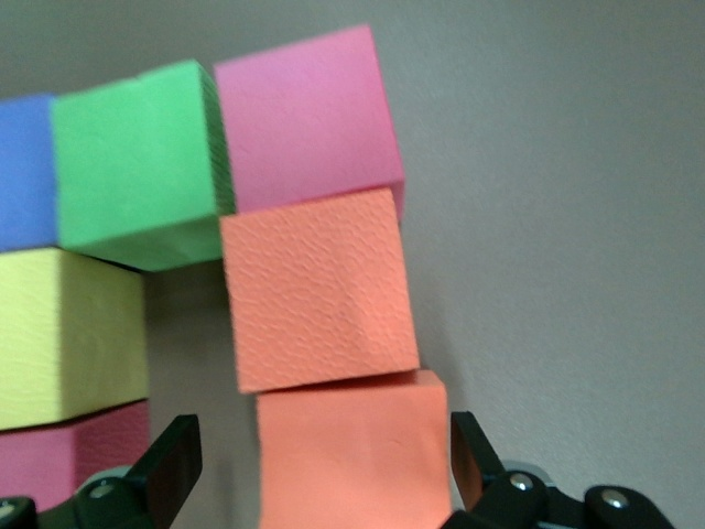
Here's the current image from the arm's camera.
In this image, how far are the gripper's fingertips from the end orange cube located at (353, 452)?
3.8cm
